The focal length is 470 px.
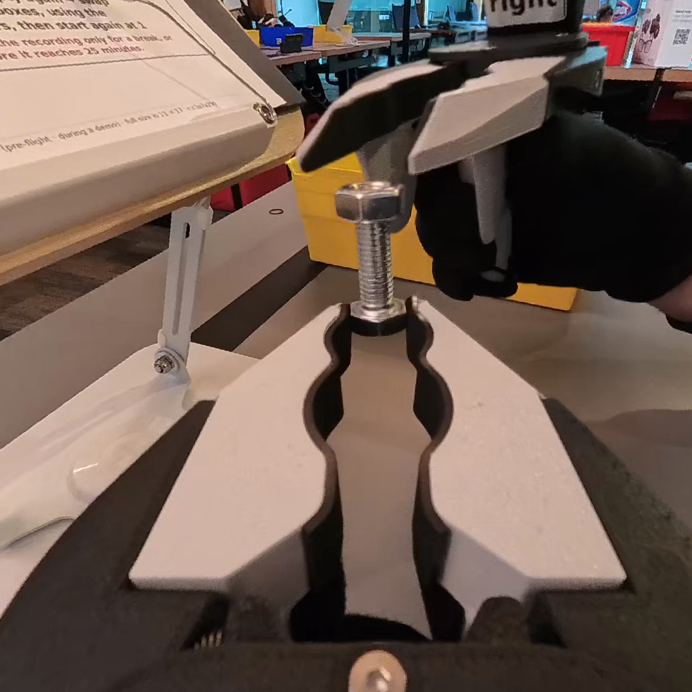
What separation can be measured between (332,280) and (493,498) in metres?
0.418

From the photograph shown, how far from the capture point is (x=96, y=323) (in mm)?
428

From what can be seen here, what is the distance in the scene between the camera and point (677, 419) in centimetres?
29.4

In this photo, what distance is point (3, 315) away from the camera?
186.9 centimetres

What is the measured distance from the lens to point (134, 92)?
8.29 inches

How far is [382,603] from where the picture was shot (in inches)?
8.36

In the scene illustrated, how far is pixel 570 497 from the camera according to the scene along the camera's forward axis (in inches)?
2.79

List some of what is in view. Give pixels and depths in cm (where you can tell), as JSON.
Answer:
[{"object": "nut", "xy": [369, 201], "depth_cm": 11.8}, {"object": "instruction sheet", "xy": [0, 36], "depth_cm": 18.7}, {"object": "silver bolt", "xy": [376, 261], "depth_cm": 12.7}, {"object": "white stand", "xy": [0, 493]}]

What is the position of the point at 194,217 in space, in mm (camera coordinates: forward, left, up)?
(261, 78, 68)

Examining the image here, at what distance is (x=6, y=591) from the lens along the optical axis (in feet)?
0.743

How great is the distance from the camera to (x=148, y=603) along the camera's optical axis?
62mm

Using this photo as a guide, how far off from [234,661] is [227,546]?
18 mm

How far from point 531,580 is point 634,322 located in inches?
15.90

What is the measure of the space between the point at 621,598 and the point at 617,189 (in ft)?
0.758

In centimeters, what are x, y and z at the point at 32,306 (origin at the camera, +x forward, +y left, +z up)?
(192.5, 118.3, 14.5)
